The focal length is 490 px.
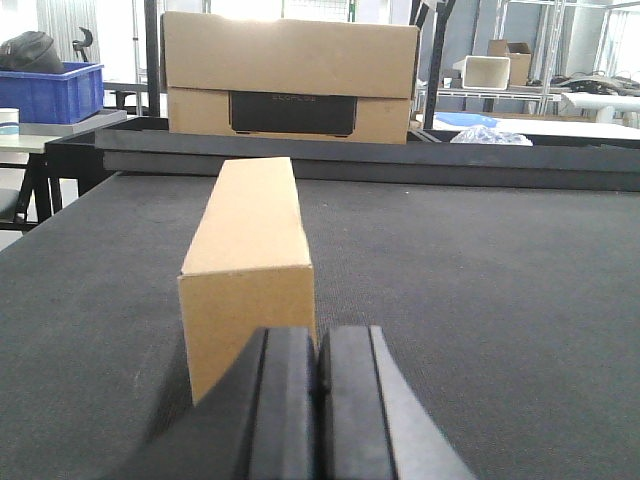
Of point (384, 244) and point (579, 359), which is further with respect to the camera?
point (384, 244)

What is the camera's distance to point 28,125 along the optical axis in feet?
5.03

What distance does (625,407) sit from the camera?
37.0 cm

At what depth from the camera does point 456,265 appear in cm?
61.4

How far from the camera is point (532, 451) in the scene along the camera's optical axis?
0.33 meters

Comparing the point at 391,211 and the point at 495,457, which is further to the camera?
the point at 391,211

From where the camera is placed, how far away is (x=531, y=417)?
356 millimetres

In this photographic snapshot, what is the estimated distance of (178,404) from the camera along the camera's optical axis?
346 millimetres

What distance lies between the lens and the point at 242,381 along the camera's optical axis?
9.3 cm

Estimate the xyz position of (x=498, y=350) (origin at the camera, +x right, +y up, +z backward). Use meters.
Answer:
(0.164, -0.111, -0.436)

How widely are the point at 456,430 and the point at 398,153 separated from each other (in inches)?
27.30

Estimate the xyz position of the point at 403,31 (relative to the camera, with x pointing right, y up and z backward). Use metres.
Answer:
(0.174, 0.361, -0.933)

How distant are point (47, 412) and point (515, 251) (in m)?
0.57

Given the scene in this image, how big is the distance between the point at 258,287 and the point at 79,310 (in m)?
0.34

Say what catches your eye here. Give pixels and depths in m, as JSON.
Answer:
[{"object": "blue bin", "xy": [50, 91], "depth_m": 1.520}, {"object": "package", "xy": [250, 265], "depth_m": 0.199}, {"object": "large box", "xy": [289, 75], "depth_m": 0.938}]

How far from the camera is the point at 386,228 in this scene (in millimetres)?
730

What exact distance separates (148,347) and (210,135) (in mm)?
595
